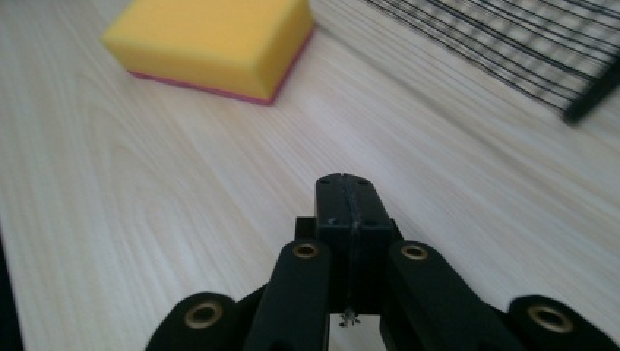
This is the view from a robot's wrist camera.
Given the point at (132,116) and the point at (521,126), return the one closer to the camera. Reply in plain English. Answer: It looks like the point at (521,126) is nearer.
Given the point at (195,187) and the point at (79,113), return the one closer to the camera. Reply in plain English. Answer: It looks like the point at (195,187) is nearer.
Given the point at (117,225) and the point at (227,108), return the one closer to the camera. Reply in plain English. Answer: It looks like the point at (117,225) is nearer.
